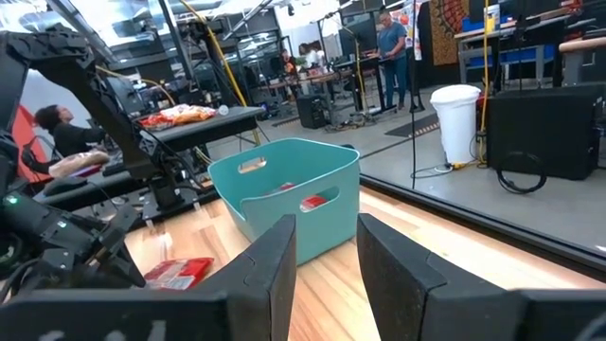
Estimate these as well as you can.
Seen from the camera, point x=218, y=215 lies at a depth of 65.0 centimetres.
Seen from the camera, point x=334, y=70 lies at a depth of 443.8 centimetres.
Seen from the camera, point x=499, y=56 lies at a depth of 249.1 centimetres.
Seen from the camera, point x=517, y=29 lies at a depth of 221.6 centimetres.
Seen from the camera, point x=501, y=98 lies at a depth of 203.4 centimetres.
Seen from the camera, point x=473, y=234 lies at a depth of 40.3 centimetres.
